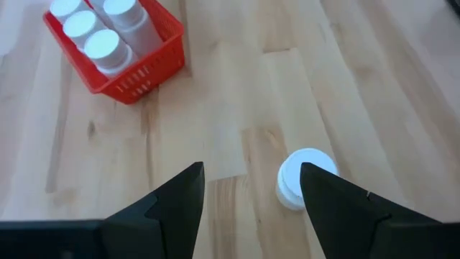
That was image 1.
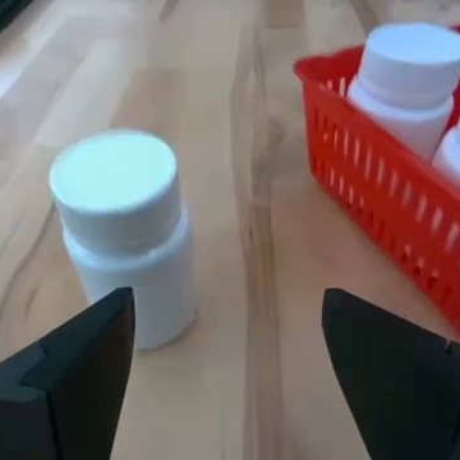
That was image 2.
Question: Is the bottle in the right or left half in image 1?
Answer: left

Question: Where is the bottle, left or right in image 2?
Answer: left

